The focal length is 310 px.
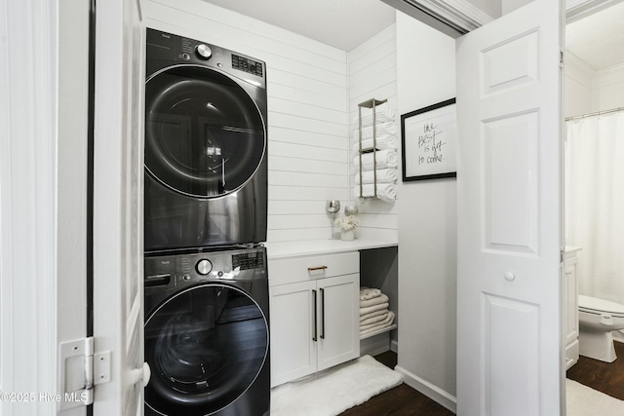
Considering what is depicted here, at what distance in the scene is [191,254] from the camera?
1.44 m

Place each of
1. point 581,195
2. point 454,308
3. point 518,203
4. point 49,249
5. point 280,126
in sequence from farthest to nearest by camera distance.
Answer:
point 581,195
point 280,126
point 454,308
point 518,203
point 49,249

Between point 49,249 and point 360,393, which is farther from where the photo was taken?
point 360,393

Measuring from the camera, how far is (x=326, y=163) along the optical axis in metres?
2.82

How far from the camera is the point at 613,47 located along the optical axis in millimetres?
2879

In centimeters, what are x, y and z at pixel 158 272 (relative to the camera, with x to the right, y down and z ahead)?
(-68, 28, 136)

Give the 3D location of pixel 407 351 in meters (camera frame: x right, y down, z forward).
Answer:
(0.68, 1.03, 2.21)

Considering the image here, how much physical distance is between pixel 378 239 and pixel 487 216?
1175mm

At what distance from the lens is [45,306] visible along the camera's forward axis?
1.46ft

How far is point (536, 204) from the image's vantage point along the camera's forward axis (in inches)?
50.8

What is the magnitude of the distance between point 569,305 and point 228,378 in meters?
2.51

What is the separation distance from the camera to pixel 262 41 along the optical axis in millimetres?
2504

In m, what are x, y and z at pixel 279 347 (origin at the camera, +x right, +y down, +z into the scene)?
(-0.20, 0.87, 1.92)

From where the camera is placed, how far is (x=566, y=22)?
1439mm

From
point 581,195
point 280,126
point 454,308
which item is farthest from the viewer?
point 581,195

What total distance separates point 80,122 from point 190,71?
115 cm

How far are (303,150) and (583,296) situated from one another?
2.87 meters

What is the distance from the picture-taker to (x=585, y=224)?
3055 mm

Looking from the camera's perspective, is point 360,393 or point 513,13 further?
point 360,393

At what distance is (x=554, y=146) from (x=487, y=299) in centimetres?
74

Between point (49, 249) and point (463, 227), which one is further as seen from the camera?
point (463, 227)

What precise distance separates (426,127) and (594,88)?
277 centimetres

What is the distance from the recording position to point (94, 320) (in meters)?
0.49
